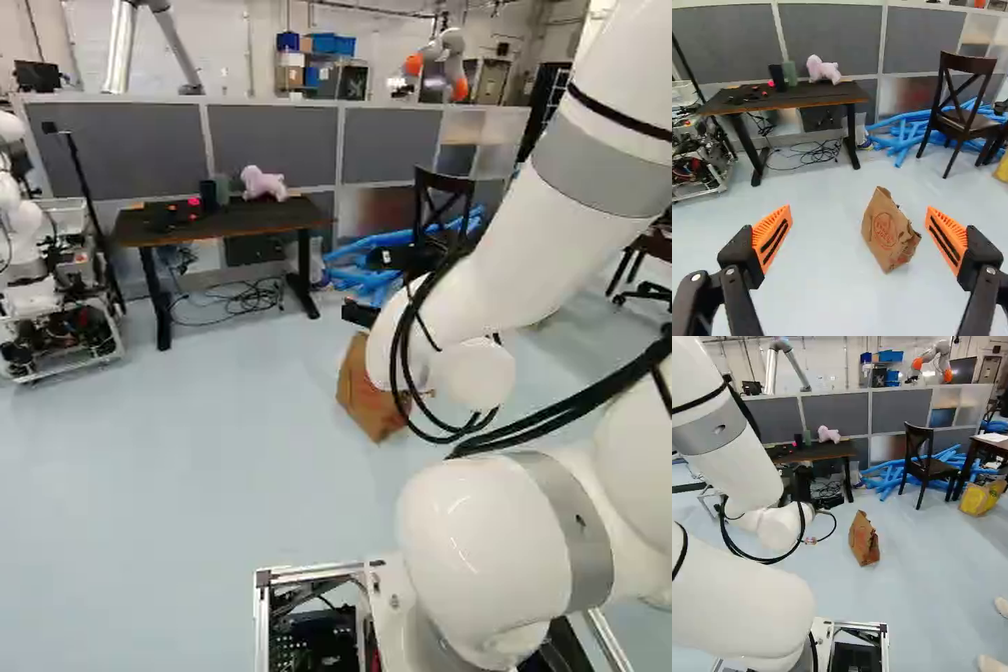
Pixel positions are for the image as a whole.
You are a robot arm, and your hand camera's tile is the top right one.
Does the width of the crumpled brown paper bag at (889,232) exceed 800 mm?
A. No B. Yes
A
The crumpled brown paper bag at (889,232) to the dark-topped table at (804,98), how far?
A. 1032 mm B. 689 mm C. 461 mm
A
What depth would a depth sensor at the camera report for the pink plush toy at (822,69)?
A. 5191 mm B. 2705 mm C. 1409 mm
C
